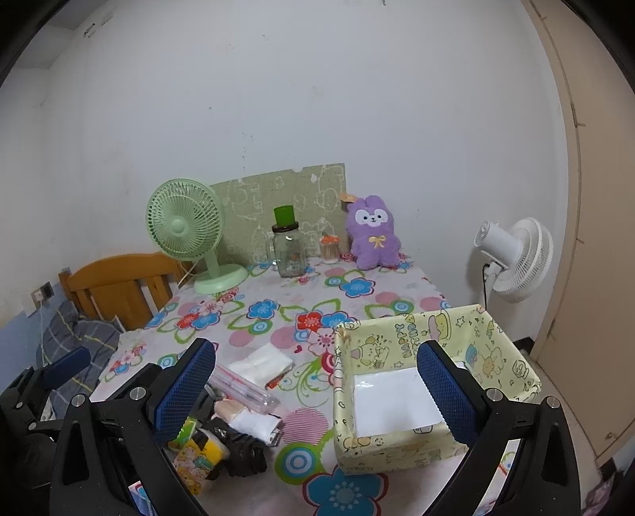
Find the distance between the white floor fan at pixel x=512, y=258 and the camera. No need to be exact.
~57 centimeters
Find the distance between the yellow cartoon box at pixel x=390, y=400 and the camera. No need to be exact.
~26 centimeters
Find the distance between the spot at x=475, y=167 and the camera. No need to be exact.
~65 centimeters
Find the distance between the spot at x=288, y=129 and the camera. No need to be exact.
~63 centimeters
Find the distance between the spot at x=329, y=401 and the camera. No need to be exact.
~29 centimeters
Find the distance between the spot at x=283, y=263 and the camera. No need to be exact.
~64 centimeters
